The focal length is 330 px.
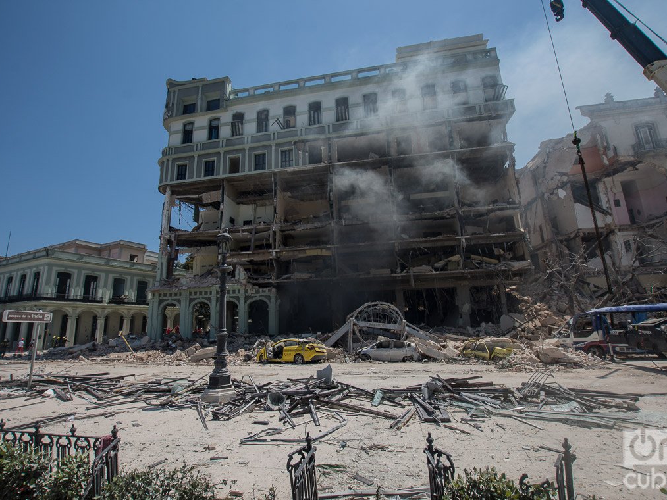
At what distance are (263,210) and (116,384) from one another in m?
23.3

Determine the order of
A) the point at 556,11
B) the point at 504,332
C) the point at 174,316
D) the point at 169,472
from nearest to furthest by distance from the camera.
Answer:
the point at 169,472 < the point at 556,11 < the point at 504,332 < the point at 174,316

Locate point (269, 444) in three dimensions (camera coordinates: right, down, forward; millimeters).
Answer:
(-1075, 3256, 5553)

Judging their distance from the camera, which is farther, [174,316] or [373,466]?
[174,316]

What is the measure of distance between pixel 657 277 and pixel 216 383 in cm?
3130

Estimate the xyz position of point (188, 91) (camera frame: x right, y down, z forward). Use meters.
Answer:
(-14.69, -16.05, 33.26)

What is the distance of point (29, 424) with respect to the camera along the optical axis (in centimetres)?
612

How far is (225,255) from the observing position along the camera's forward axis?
9461 millimetres

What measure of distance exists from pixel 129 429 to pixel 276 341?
17140mm

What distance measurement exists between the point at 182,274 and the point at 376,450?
1636 inches

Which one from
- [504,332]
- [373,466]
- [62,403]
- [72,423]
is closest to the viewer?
[373,466]

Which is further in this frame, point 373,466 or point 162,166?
point 162,166

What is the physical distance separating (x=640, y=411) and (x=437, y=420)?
4205mm

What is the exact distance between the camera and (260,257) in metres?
27.6

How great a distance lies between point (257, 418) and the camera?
7.09m

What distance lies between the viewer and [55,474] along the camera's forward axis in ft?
10.8

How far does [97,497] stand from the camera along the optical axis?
117 inches

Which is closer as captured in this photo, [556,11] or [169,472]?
[169,472]

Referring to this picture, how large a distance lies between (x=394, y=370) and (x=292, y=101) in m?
26.5

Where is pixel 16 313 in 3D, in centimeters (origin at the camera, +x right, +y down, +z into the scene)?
(-938, 187, 957)

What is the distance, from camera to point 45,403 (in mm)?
8730

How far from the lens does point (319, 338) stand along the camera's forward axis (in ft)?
71.3

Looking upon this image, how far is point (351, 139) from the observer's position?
29152mm
